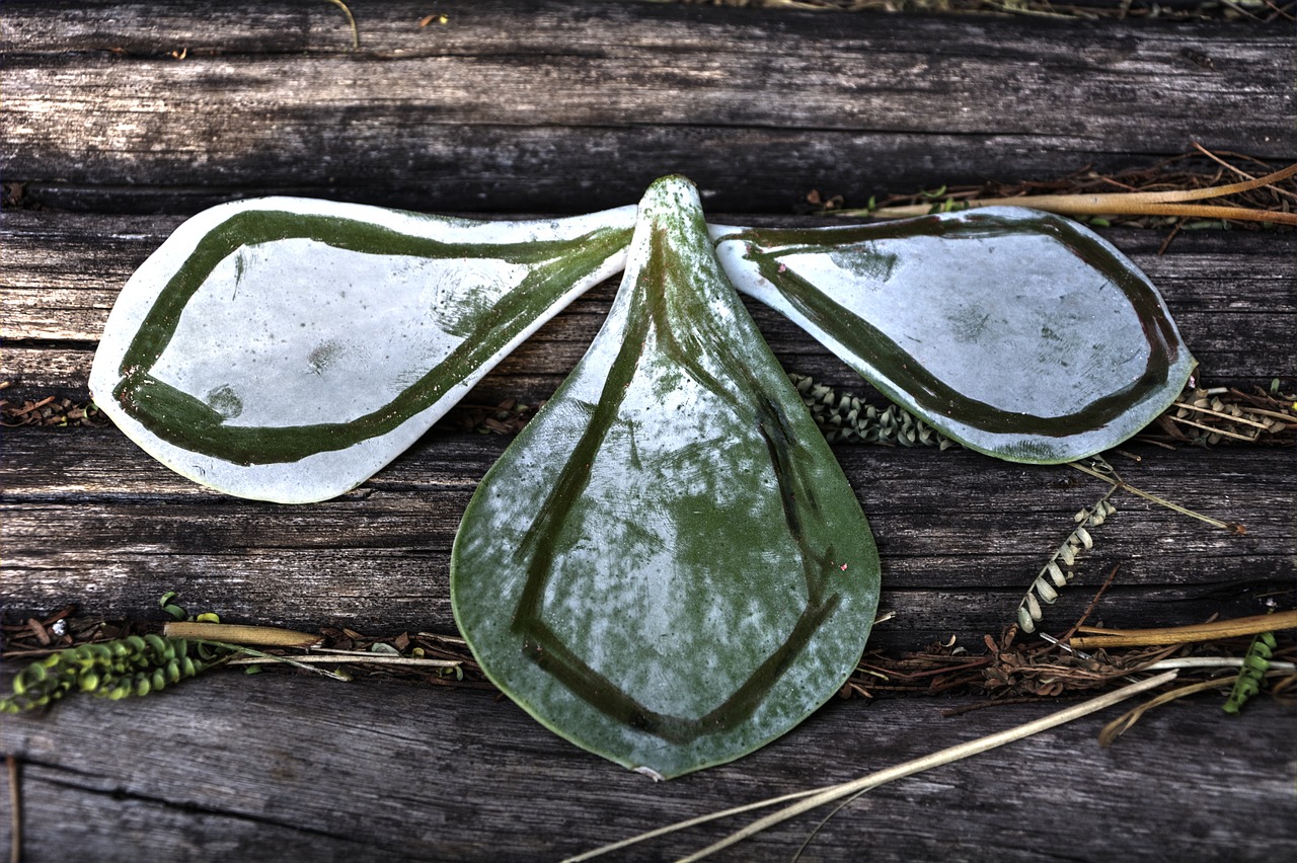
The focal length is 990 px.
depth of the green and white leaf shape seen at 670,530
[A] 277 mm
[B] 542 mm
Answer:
A
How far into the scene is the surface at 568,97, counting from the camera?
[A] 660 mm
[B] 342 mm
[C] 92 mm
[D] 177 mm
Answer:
B
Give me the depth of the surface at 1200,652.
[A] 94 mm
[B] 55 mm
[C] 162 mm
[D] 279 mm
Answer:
D
